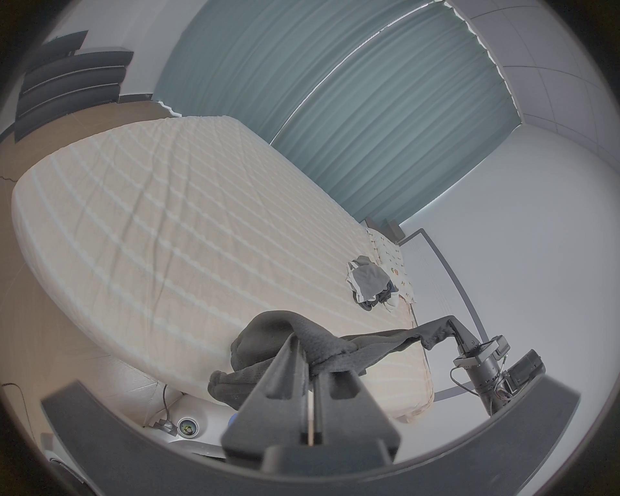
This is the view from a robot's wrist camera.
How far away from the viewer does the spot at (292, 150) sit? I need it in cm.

Approx. 151.8 cm.

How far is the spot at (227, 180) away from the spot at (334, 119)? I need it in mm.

Approx. 1270 mm.

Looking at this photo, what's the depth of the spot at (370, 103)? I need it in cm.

Approx. 116.3 cm.

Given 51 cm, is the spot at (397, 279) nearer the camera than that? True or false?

False.

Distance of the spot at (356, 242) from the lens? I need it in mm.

Approx. 1193 mm.

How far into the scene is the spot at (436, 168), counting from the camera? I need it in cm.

Approx. 143.7 cm.

